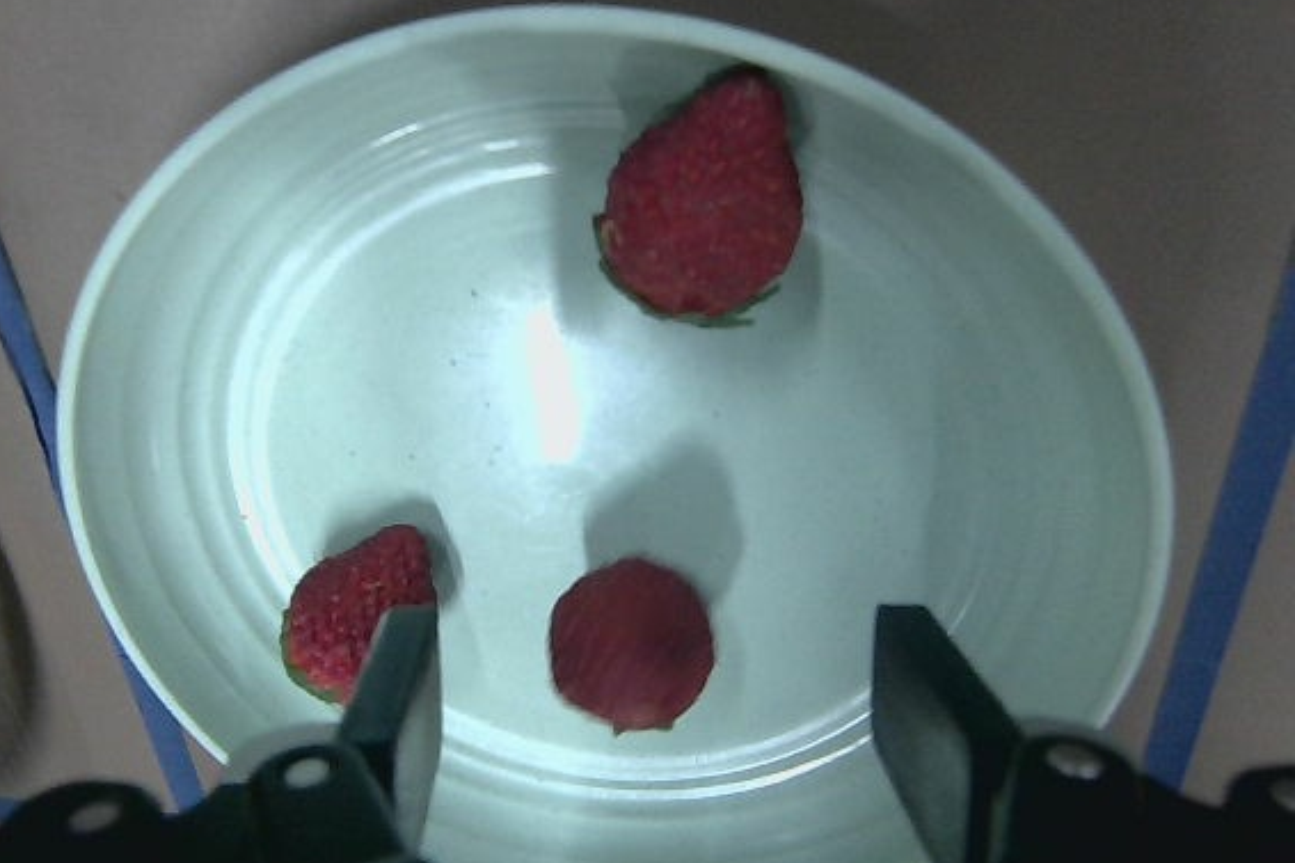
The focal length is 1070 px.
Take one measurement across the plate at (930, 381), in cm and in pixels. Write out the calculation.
True size: about 15.2 cm
Opposite edges: (142, 188), (1071, 720)
Size in pixels = sqrt((1071 - 142)^2 + (720 - 188)^2) = 1071 px
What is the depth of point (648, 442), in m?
0.200
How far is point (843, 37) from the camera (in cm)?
16.5
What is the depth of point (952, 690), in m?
0.126
